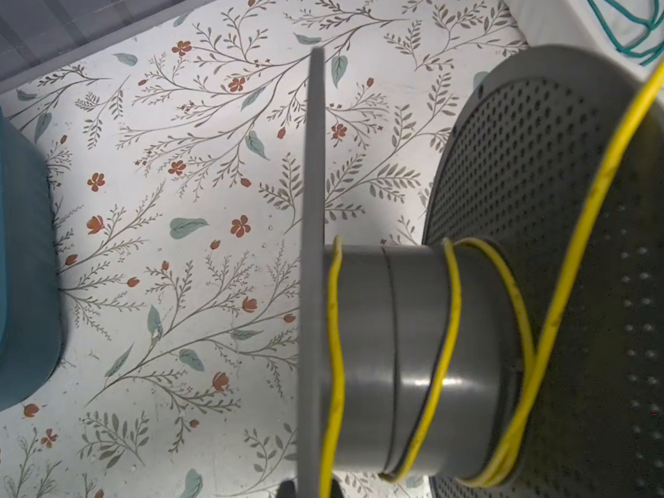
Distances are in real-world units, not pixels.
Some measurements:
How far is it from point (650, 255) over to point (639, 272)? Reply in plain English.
The distance is about 0.4 centimeters.
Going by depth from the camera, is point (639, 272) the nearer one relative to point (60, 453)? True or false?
True
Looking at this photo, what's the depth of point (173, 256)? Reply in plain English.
Roughly 29.7 centimeters from the viewpoint.
